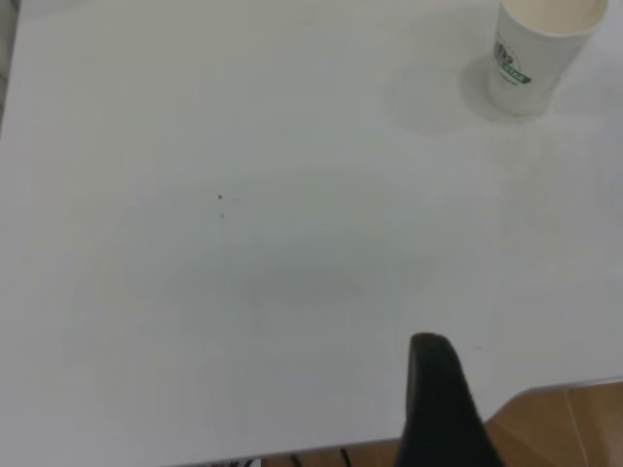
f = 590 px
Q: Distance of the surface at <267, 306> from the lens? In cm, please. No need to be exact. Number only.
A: 51
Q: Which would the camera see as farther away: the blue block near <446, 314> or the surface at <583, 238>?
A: not in this picture
